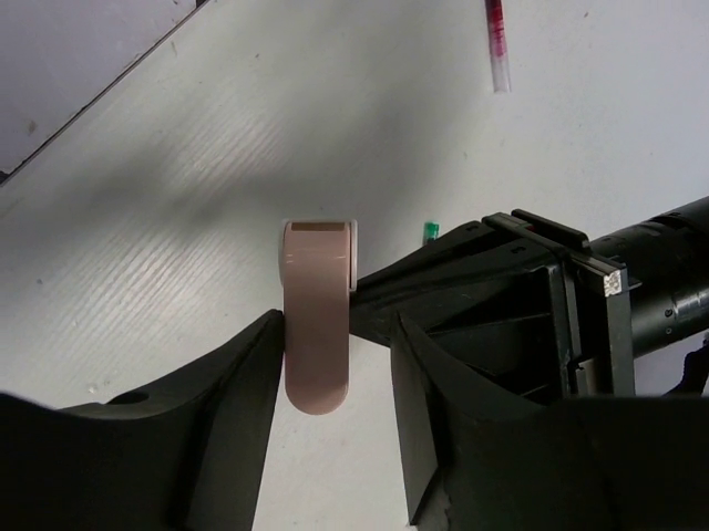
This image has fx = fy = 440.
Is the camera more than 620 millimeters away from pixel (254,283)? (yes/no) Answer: No.
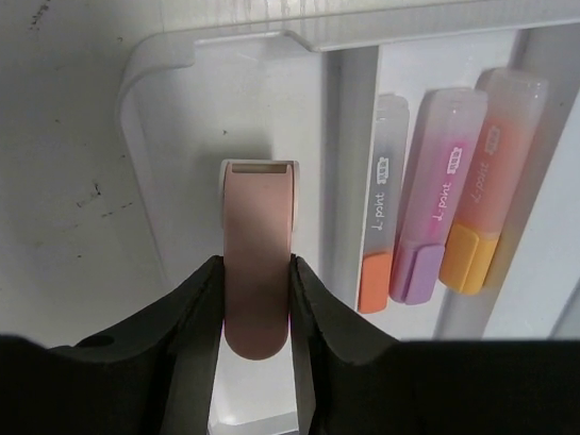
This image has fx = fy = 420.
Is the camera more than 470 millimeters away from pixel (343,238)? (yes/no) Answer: No.
